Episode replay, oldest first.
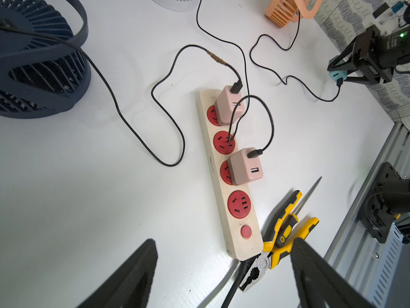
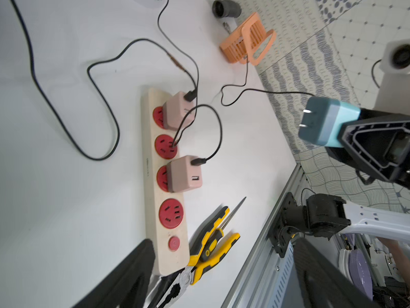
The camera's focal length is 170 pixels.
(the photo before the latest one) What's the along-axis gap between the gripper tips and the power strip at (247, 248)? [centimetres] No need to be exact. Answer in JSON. {"estimate_cm": 9}
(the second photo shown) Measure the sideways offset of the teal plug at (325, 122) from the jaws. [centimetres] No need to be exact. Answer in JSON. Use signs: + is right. {"right_cm": 10}
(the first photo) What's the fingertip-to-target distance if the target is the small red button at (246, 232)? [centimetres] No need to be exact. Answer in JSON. {"estimate_cm": 15}
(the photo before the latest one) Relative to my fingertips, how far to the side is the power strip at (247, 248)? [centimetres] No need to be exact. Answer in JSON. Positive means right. {"right_cm": 3}
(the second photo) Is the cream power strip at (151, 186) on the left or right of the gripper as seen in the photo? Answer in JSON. {"estimate": "left"}
